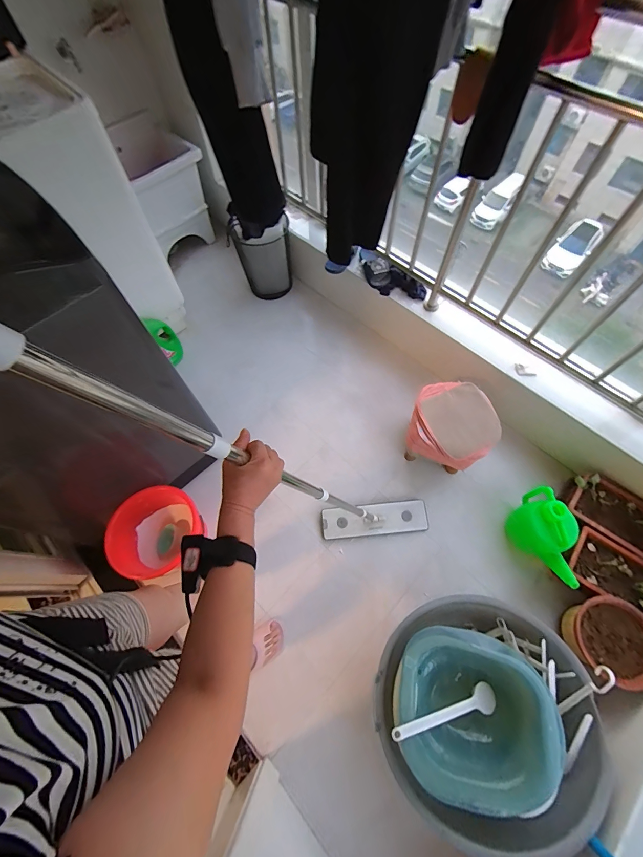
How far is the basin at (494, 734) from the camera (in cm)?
88.3
